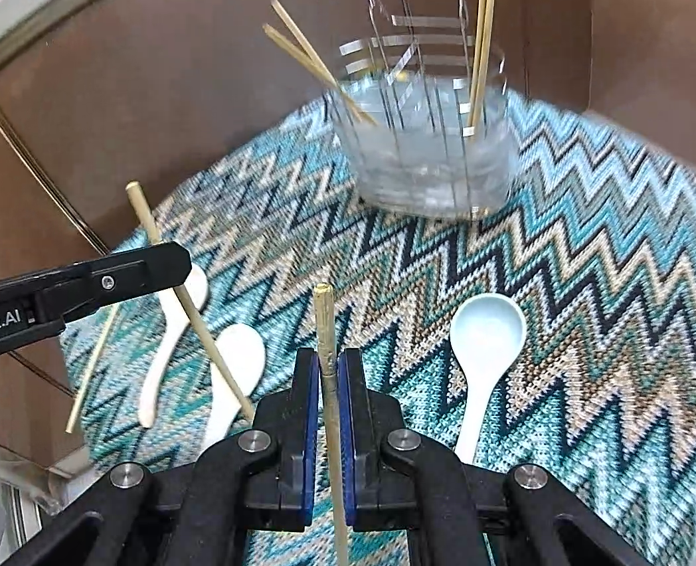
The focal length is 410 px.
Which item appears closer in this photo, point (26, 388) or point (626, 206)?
point (626, 206)

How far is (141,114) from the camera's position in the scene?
427mm

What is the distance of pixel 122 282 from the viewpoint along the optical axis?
0.454 ft

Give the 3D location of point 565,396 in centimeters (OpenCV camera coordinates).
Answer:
(13.8, 7.3, 22.7)

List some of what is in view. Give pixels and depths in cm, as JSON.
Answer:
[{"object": "light blue spoon", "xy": [488, 335], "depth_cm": 25.6}]

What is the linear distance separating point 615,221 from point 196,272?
0.37m

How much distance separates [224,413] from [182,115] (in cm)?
37.7

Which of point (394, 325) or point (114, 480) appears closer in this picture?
point (114, 480)

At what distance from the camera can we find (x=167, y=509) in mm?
63

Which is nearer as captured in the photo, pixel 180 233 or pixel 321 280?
pixel 321 280

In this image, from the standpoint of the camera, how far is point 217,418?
0.27 metres

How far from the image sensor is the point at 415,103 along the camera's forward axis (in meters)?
0.28

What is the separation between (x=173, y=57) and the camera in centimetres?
40.3

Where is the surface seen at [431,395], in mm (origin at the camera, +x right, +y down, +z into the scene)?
(54, 73, 256)

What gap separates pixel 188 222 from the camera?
436mm

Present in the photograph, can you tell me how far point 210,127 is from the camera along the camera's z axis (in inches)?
19.31

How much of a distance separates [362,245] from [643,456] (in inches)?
10.79

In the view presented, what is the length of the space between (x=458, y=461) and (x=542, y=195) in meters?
0.32
